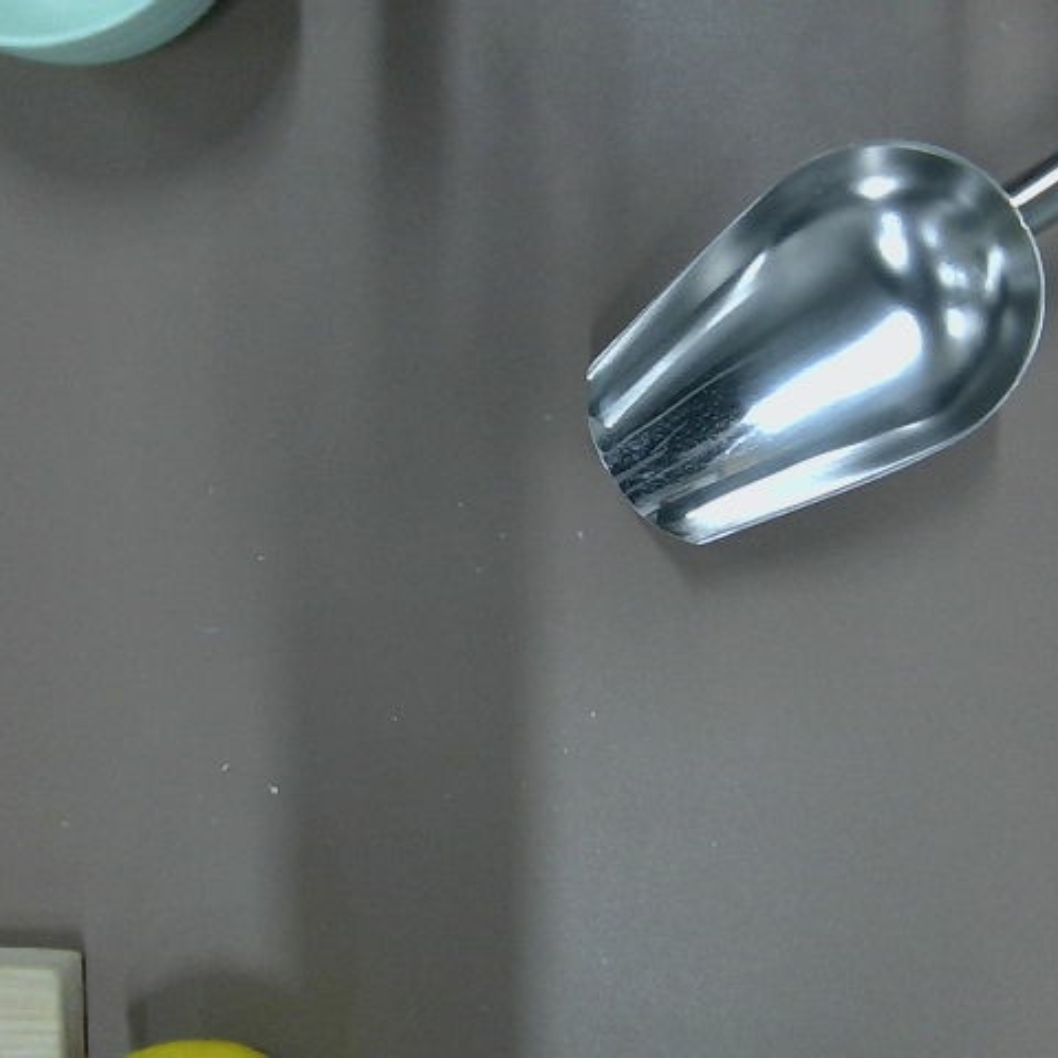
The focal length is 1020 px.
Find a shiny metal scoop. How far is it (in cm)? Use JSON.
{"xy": [825, 344], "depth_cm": 32.2}
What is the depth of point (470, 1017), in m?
0.36
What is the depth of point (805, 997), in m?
0.35
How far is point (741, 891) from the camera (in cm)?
35.1
